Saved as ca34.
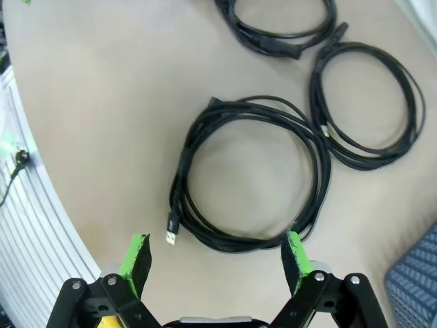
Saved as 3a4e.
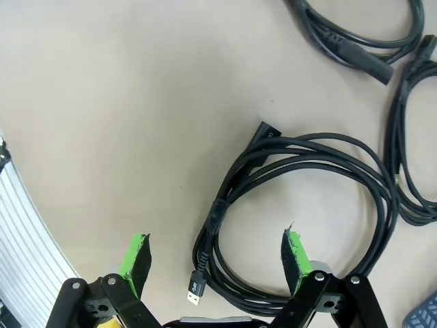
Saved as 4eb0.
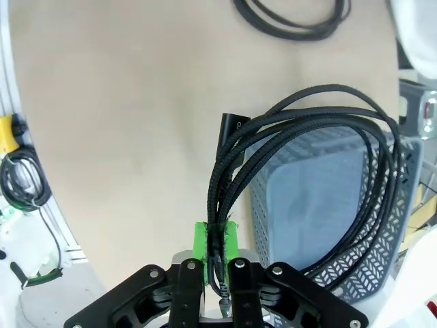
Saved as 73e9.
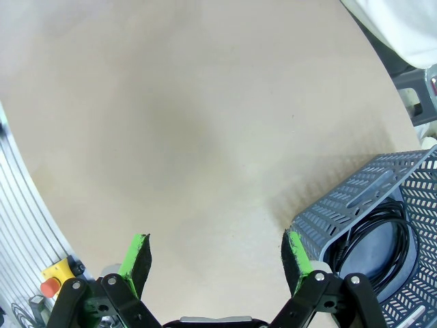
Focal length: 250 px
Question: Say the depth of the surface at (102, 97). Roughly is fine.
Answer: I'd estimate 318 mm.

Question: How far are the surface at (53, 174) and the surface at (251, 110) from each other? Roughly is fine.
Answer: I'd say 312 mm.

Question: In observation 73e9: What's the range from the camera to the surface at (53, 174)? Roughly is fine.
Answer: 323 mm.

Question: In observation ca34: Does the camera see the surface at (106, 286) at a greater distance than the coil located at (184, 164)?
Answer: No

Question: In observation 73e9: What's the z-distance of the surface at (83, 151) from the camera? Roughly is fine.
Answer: Somewhere near 323 mm.

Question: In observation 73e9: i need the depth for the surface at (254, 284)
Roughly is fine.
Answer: Looks like 346 mm.

